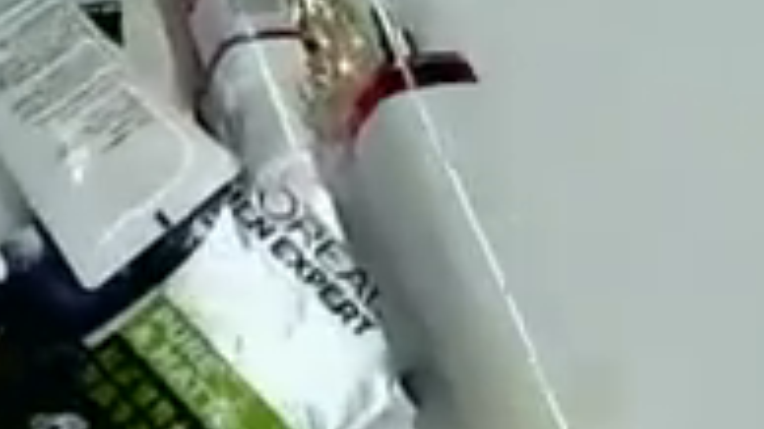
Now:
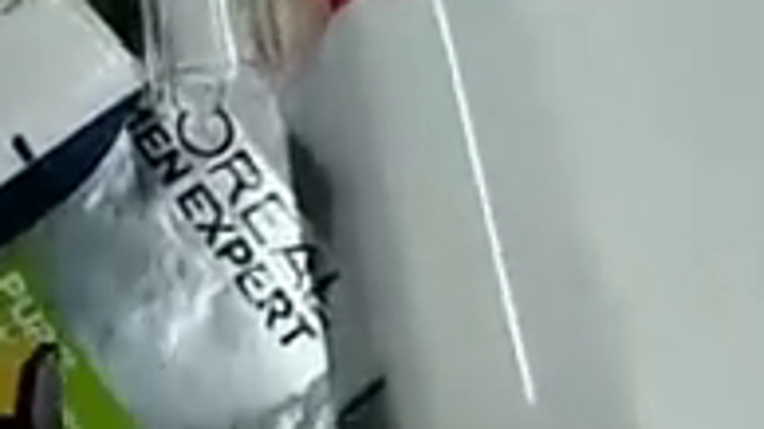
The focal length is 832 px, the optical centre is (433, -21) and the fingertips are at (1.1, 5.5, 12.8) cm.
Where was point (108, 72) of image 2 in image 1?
[215, 167]
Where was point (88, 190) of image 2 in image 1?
[207, 247]
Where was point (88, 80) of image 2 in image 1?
[202, 173]
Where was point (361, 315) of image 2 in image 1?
[401, 312]
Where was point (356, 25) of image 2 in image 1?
[385, 120]
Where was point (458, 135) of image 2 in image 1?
[454, 181]
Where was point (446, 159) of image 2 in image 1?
[450, 196]
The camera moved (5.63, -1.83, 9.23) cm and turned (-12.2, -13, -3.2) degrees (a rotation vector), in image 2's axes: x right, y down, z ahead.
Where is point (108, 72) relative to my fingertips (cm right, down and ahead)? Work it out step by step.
Match in image 1: (215, 167)
Lens distortion: large, but it mostly cancels out here
Corrected for the turn = (215, 167) rotated by (12.2, 13, 3.2) degrees = (407, -24)
Parallax in x = 407 - 108 = 299 px
Pixels from centre = 407 - 433 = -26 px
Depth = (focal length × move right - pixels from centre × move ahead) / parallax = (832 × 5.63 - (-26) × 9.23) / 299 = (4684.16 - (-239.98)) / 299 = 4924.14 / 299 = 16.5 cm
Right of the camera ≈ -6.8 cm
Down from the camera ≈ 2.0 cm
From the fingertips = (right, down, depth) - fingertips = (-6.8, 2.0, 16.5) - (1.1, 5.5, 12.8) = (-7.9, -3.5, 3.7) cm
Would closing now pinch that exact spot? no
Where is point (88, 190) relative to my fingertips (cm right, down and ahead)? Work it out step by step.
Match in image 1: (207, 247)
Lens distortion: large, but it mostly cancels out here
Corrected for the turn = (207, 247) rotated by (12.2, 13, 3.2) degrees = (398, 48)
Parallax in x = 398 - 88 = 310 px
Pixels from centre = 398 - 433 = -35 px
Depth = (focal length × move right - pixels from centre × move ahead) / parallax = (832 × 5.63 - (-35) × 9.23) / 310 = (4684.16 - (-323.05)) / 310 = 5007.21 / 310 = 16.2 cm
Right of the camera ≈ -7.3 cm
Down from the camera ≈ 4.5 cm
From the fingertips = (right, down, depth) - fingertips = (-7.3, 4.5, 16.2) - (1.1, 5.5, 12.8) = (-8.4, -1.0, 3.4) cm
Would closing now pinch that exact spot? no
